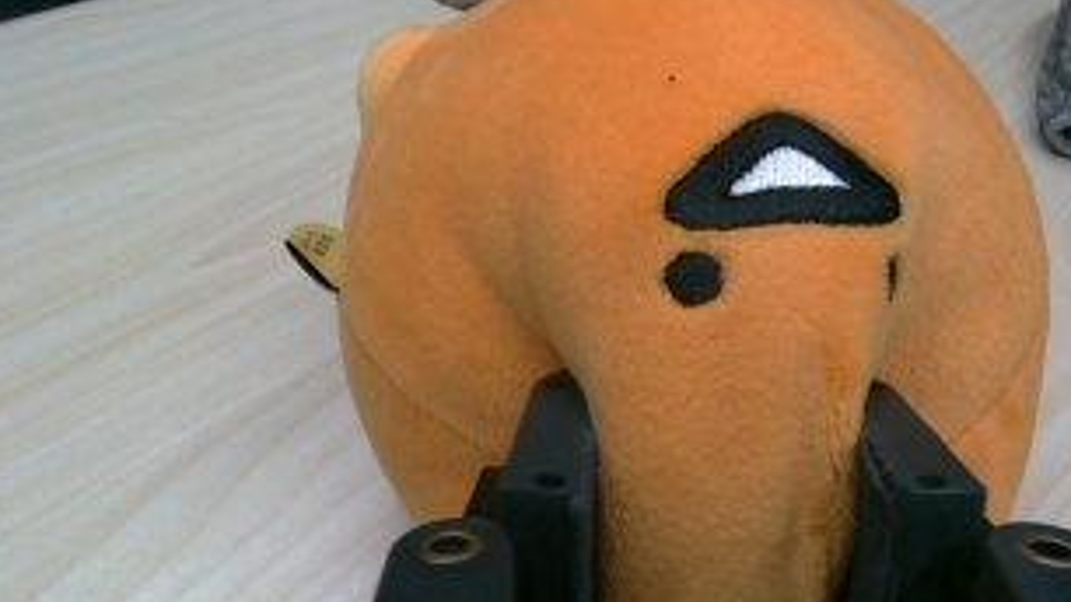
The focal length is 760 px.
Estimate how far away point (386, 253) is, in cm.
10.0
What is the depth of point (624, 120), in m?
0.08
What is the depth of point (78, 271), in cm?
20.6
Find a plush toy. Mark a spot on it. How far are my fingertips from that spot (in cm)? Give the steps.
Where the fingertips would meet: pixel (709, 442), depth ≈ 11.4 cm
Plush toy: pixel (691, 204), depth ≈ 8.1 cm
Ahead = object depth - fingertip depth = 8.1 - 11.4 = -3.3 cm
Right of the fingertips ≈ -0.5 cm
Down from the fingertips ≈ -2.7 cm
Distance = √(ahead² + right² + down²) = √((-3.3)² + (-0.5)² + (-2.7)²) = 4.3 cm
